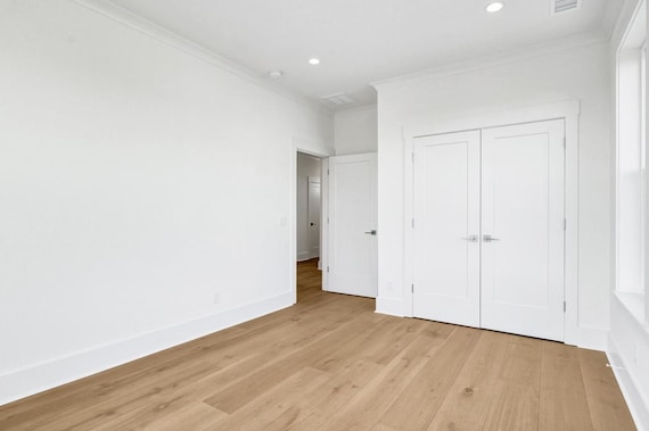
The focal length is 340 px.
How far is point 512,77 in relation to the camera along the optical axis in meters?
3.48

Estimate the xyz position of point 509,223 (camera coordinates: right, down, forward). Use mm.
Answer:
(1876, 82, 3477)

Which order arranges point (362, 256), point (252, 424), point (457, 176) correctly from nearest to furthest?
point (252, 424), point (457, 176), point (362, 256)

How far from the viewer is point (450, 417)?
2.03 m

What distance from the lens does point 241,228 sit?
3.92 meters

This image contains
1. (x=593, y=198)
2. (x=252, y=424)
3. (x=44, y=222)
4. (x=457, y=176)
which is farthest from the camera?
(x=457, y=176)

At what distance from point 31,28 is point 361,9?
232cm

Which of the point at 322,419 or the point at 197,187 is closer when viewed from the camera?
the point at 322,419

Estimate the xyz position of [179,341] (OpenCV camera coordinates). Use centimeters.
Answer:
(-135, 118, 322)

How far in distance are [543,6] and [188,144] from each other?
323cm

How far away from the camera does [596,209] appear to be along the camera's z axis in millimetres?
3072

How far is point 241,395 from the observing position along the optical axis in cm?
230

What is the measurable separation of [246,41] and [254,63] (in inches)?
18.0

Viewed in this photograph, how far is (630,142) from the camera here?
271 centimetres

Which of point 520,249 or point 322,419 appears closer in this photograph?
point 322,419

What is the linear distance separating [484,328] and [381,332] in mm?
1098

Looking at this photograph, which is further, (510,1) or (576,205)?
(576,205)

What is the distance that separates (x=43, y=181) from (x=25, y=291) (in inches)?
29.2

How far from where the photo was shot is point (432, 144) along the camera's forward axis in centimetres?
391

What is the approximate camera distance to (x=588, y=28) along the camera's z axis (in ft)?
9.86

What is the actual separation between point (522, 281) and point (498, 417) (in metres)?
1.76

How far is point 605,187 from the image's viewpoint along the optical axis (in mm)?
3040

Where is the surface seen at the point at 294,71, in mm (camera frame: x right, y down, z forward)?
(-341, -1639, 3932)
